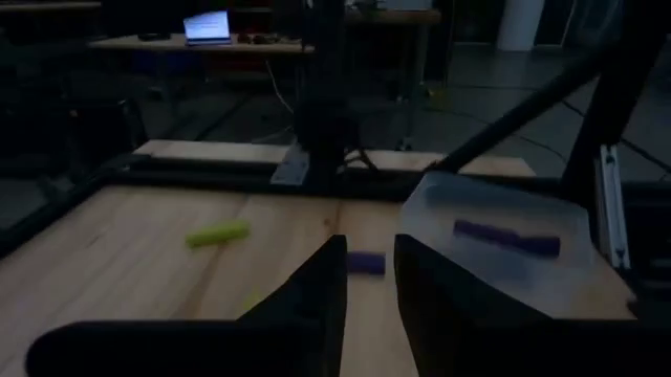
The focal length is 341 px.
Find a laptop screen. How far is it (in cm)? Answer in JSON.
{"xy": [208, 27], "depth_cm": 240.4}
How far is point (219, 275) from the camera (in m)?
0.383
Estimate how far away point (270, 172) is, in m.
0.566
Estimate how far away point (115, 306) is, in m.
0.344
